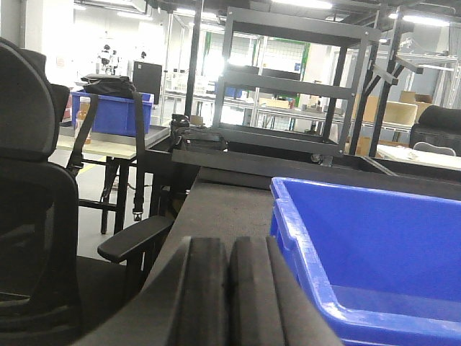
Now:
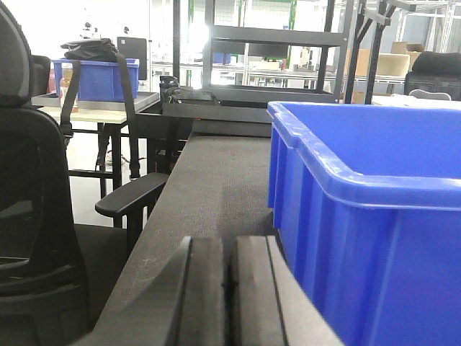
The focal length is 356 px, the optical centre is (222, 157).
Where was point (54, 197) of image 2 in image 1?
[61, 240]
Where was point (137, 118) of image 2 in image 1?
[146, 154]
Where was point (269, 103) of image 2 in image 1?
[273, 180]
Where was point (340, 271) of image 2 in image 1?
out of view
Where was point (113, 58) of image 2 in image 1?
[130, 95]
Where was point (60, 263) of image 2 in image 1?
[59, 303]
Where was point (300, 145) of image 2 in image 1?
[295, 251]
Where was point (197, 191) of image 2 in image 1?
hidden
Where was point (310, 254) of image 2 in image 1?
out of view
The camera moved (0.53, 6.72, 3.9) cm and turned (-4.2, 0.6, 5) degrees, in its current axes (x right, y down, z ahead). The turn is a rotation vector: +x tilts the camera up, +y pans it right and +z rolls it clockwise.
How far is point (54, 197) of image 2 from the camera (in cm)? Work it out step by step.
Same point in image 1: (61, 240)
Lens distortion: small
Without the rotation = (61, 240) rotated by (4.2, -0.6, -5) degrees = (66, 227)
Shift in y = 227 - 197 = 30 px
Pixels from centre = 227 - 157 = 70 px
Depth = (focal length * move down - pixels from centre * move ahead) / shift = (356 * 6.72 - 70 * 3.9) / 30 = (2392.32 - 273) / 30 = 2119.32 / 30 = 70.6 cm
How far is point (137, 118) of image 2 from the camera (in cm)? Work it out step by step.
Same point in image 1: (146, 154)
Lens distortion: small
Without the rotation = (146, 154) rotated by (4.2, -0.6, -5) degrees = (141, 135)
Shift in y = 135 - 118 = 17 px
Pixels from centre = 135 - 157 = -22 px
Depth = (focal length * move down - pixels from centre * move ahead) / shift = (356 * 6.72 - (-22) * 3.9) / 17 = (2392.32 - (-85.8)) / 17 = 2478.12 / 17 = 145.8 cm
